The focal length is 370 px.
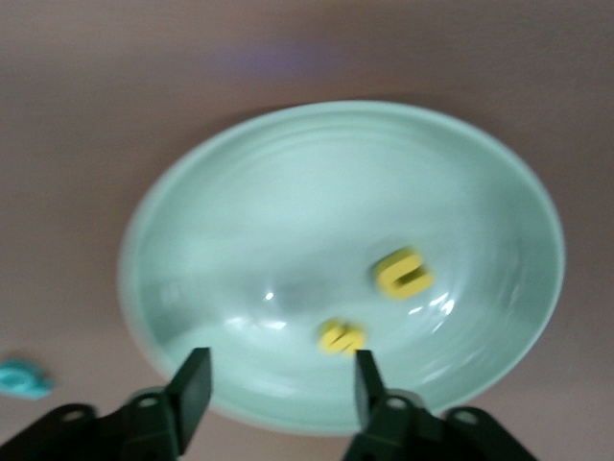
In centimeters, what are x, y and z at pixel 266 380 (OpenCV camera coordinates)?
(-2.6, 9.0, 22.5)

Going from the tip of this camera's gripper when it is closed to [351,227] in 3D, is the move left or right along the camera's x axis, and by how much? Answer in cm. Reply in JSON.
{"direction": "right", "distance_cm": 3.1}

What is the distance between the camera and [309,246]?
18.2 cm

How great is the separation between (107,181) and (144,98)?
4.4 centimetres

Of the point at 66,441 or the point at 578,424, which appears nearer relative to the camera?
the point at 66,441

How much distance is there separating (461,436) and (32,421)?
310mm

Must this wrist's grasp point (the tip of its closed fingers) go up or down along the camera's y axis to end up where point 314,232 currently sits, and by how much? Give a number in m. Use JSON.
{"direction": "up", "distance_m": 0.059}

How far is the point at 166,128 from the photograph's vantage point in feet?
0.506

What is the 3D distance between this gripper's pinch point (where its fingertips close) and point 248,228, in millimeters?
65

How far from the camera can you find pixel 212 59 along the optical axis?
14.0 centimetres

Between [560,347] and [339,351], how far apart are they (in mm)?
139

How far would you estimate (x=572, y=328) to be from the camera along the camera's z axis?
0.219 m

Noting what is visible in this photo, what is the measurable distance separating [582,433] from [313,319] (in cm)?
24.2

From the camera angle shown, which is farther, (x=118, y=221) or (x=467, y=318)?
(x=467, y=318)

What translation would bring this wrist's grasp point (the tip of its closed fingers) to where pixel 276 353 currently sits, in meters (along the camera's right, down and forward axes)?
(-0.009, 0.013, 0.057)

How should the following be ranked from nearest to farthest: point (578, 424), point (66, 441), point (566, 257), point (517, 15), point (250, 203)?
point (66, 441), point (517, 15), point (250, 203), point (566, 257), point (578, 424)

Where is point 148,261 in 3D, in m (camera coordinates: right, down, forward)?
(-0.071, 0.013, 0.164)

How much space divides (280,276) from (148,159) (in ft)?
0.274

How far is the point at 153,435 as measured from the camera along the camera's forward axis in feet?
0.308

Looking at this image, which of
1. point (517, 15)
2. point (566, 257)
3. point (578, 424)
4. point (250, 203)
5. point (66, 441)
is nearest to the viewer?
point (66, 441)

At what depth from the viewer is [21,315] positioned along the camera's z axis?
0.697ft

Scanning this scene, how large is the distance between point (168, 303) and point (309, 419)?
116mm

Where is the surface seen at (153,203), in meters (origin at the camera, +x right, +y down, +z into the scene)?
(-0.062, -0.011, 0.147)

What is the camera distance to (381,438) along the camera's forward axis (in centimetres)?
9.3

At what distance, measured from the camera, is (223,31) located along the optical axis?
0.135 m

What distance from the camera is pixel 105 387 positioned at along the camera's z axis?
249 mm

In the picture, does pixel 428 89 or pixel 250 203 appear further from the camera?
pixel 250 203
